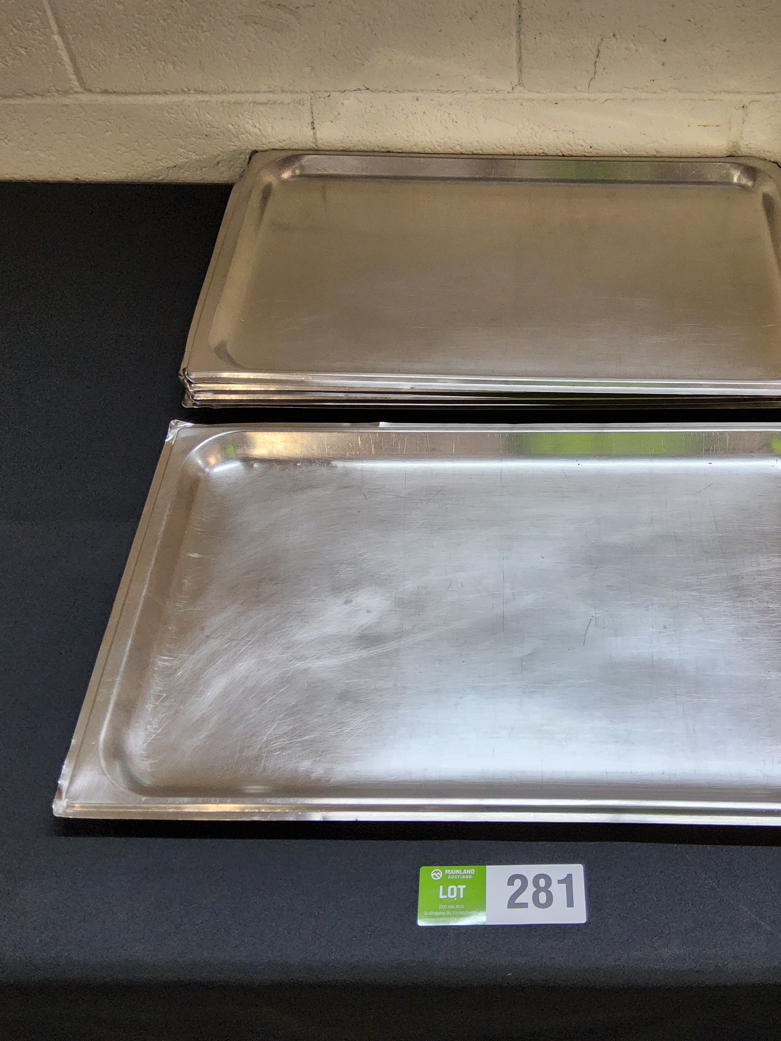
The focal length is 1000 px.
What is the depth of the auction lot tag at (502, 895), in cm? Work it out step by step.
Edge pixels: (417, 898), (585, 895)
Physical size: about 9.6 cm
Size in the image = sqrt((585 - 417)^2 + (898 - 895)^2) = 168 px
Distance from the camera = focal length * physical size / size in the image = 1000 * 9.6 / 168 = 57.1 cm
